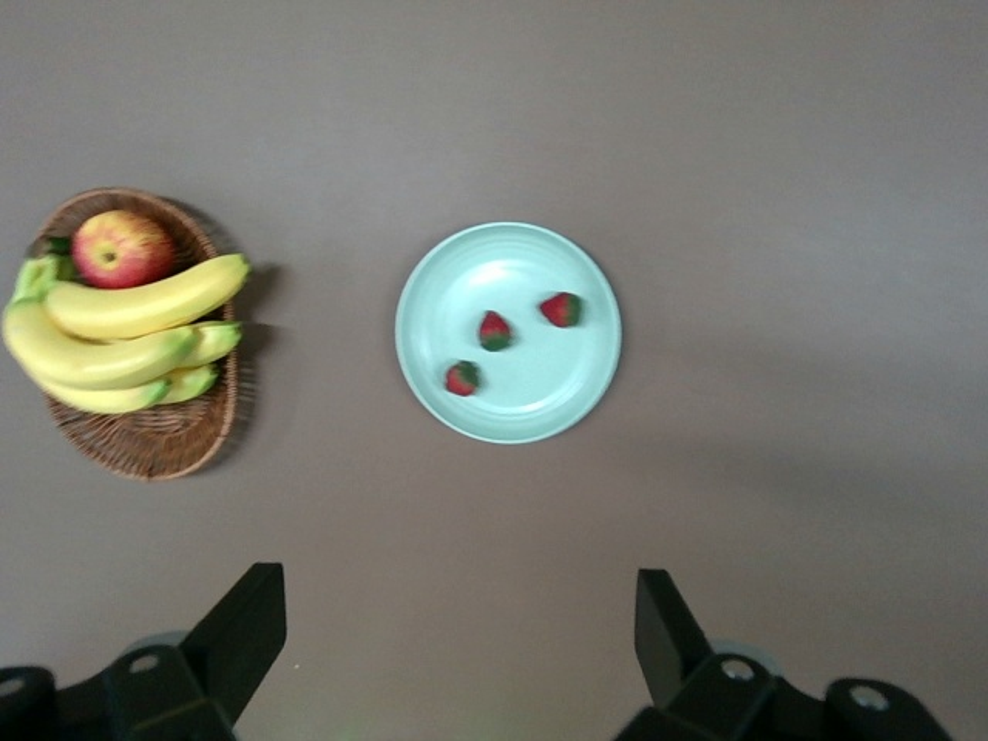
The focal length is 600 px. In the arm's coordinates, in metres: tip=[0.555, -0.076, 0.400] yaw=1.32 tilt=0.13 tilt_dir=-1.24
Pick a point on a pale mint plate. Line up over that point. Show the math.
Pale mint plate: at (541, 385)
Spot straight below the gripper: (533, 376)
Offset right in the picture: about 0.007 m
Offset up in the picture: about -0.008 m
Picture right, in the arm's axes = (cos(yaw), sin(yaw)) = (cos(1.32), sin(1.32)) = (0.248, 0.969)
Picture up, in the arm's axes = (-sin(yaw), cos(yaw)) = (-0.969, 0.248)
Move = offset right * picture right + offset up * picture up = 0.007 * (0.248, 0.969) + (-0.008) * (-0.969, 0.248) = (0.009, 0.005) m
New position = tip + move = (0.555, -0.076) + (0.009, 0.005) = (0.564, -0.071) m
Distance to move = sqrt(0.009^2 + 0.005^2) = 0.010 m
Lined up before moving (within 0.02 m)? 0.010 < 0.02, so yes
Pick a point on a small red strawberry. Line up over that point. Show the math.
Small red strawberry: at (564, 309)
Spot straight below the gripper: (533, 376)
Offset right in the picture: about 0.029 m
Offset up in the picture: about 0.062 m
Picture right, in the arm's axes = (cos(yaw), sin(yaw)) = (cos(1.32), sin(1.32)) = (0.248, 0.969)
Picture up, in the arm's axes = (-sin(yaw), cos(yaw)) = (-0.969, 0.248)
Move = offset right * picture right + offset up * picture up = 0.029 * (0.248, 0.969) + 0.062 * (-0.969, 0.248) = (-0.053, 0.043) m
New position = tip + move = (0.555, -0.076) + (-0.053, 0.043) = (0.502, -0.033) m
Distance to move = sqrt((-0.053)^2 + 0.043^2) = 0.068 m
Lined up before moving (within 0.02 m)? 0.068 >= 0.02, so no
